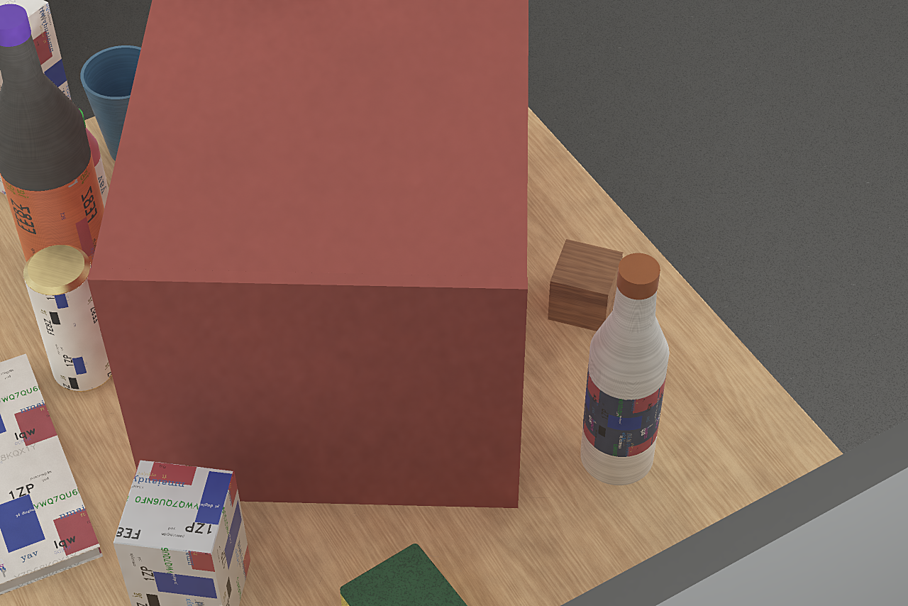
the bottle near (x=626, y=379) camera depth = 1.26 metres
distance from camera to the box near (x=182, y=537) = 1.19 metres
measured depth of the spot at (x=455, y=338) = 1.19 metres
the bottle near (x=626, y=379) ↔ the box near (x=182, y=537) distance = 0.34 metres
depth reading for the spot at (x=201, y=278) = 1.15 metres
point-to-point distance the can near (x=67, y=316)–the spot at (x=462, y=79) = 0.37 metres
